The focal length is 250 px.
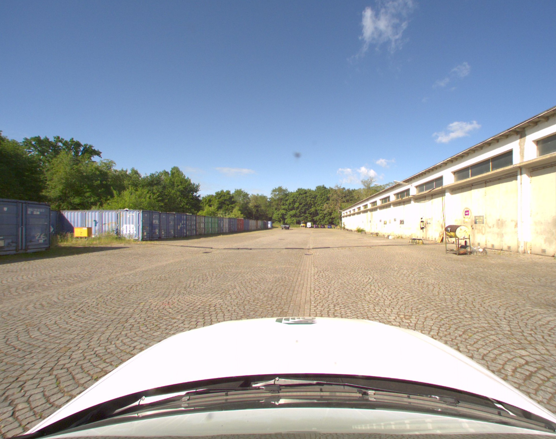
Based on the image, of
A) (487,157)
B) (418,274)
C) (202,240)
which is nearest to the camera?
(418,274)

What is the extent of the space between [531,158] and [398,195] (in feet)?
54.3

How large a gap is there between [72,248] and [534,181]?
82.3ft

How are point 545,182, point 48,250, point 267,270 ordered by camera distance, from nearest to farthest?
point 267,270
point 545,182
point 48,250

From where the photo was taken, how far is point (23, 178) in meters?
31.9

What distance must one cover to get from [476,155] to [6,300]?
1938 centimetres

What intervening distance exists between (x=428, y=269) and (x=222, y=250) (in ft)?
37.4

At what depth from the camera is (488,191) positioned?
41.2 feet

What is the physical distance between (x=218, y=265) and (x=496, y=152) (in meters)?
14.4

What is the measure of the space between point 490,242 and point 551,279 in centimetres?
824

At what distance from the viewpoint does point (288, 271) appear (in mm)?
8205

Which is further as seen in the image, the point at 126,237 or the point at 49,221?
the point at 126,237

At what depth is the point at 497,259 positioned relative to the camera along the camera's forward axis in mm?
8861

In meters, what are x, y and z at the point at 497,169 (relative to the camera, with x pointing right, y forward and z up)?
(10.67, 11.31, 2.40)

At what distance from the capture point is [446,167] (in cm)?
1640

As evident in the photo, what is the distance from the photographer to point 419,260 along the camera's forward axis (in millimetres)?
9112

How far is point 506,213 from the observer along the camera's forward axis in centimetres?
1130

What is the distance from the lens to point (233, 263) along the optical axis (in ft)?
32.3

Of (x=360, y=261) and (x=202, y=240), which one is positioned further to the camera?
(x=202, y=240)

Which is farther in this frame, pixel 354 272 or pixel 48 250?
pixel 48 250

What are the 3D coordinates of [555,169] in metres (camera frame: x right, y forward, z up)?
(10.76, 8.92, 1.91)

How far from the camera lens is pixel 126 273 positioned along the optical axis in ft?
27.8

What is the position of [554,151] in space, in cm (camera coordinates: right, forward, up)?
(1077, 897, 262)
